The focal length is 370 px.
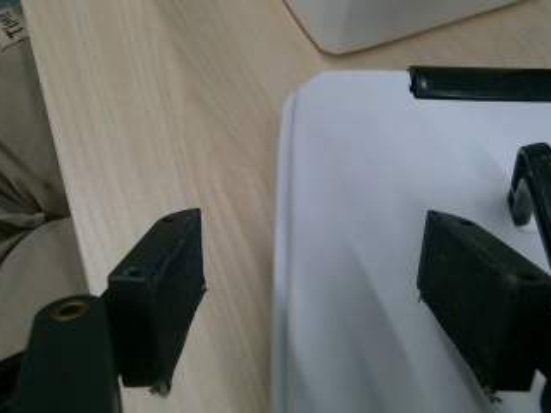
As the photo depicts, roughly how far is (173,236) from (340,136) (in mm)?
90

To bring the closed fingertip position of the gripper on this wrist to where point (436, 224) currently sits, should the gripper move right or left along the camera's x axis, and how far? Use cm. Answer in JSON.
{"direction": "right", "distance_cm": 3.1}

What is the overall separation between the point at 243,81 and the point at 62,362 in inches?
6.69

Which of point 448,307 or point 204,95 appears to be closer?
point 448,307

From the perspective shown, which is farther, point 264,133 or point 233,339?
point 264,133

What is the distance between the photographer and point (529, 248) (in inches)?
4.53

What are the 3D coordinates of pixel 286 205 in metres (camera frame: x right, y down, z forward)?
(0.004, 0.000, 0.147)

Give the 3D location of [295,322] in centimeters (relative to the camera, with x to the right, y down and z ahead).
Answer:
(0.7, 3.8, 12.3)

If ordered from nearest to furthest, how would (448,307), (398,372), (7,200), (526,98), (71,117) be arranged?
(448,307) < (398,372) < (526,98) < (71,117) < (7,200)

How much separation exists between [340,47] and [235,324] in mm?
147

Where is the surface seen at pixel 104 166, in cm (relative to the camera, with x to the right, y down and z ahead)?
(-8.1, -1.9, 17.7)

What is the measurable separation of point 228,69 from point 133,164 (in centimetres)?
7.2

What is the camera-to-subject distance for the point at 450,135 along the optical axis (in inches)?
5.97

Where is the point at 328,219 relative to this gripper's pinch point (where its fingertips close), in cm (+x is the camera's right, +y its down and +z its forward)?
(1.1, -0.4, 2.5)

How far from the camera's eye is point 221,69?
201 millimetres

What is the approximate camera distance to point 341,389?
0.114 metres

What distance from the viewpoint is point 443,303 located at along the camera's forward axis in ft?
0.293

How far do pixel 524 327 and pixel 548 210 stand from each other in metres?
0.034

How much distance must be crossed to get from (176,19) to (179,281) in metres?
0.186

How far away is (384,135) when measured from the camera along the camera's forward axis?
15.2cm

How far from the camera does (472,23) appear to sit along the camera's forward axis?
21.9cm

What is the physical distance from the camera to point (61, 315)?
6.5 cm

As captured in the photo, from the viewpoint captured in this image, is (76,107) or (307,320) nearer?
(307,320)

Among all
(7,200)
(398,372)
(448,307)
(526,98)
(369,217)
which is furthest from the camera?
(7,200)

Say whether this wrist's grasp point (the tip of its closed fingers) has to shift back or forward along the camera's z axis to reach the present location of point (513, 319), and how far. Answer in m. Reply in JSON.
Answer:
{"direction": "back", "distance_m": 0.044}

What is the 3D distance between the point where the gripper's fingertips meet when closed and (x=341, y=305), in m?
0.031

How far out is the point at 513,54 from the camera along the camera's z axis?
210mm
